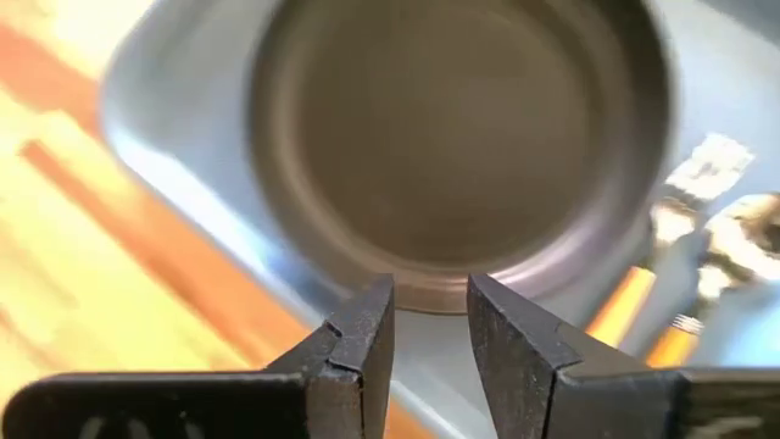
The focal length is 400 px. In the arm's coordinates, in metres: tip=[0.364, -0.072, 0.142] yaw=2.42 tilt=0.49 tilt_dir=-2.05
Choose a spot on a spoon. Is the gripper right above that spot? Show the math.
Spoon: at (737, 232)
Going straight down, the gripper lands at: (442, 276)
Offset right in the image ≈ 0.177 m
Offset up in the image ≈ 0.026 m
Image right, in the arm's axes = (cos(yaw), sin(yaw)) = (cos(2.42), sin(2.42)) = (-0.751, 0.661)
Image up, in the arm's axes = (-sin(yaw), cos(yaw)) = (-0.661, -0.751)
Move = offset right × image right + offset up × image up = 0.177 × (-0.751, 0.661) + 0.026 × (-0.661, -0.751) = (-0.150, 0.097) m
Goal = tip + move = (0.364, -0.072) + (-0.150, 0.097) = (0.214, 0.025) m
Length of the move = √((-0.150)² + 0.097²) = 0.179 m
Lined up (within 0.02 m)? 0.179 ≥ 0.02, so no
